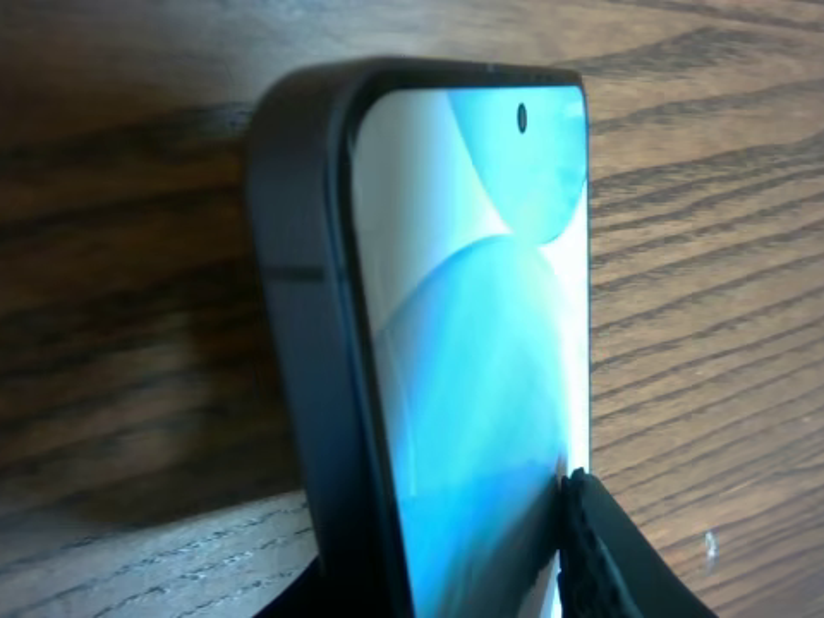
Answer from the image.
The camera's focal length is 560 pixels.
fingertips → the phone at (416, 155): 6.4 cm.
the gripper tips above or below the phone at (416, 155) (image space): Below.
